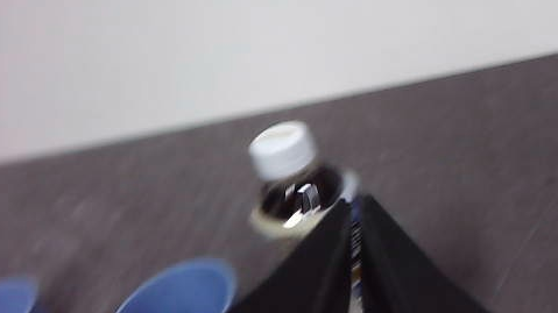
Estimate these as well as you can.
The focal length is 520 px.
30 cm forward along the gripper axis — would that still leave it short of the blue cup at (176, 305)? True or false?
false
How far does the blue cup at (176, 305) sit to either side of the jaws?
left 12.2 cm
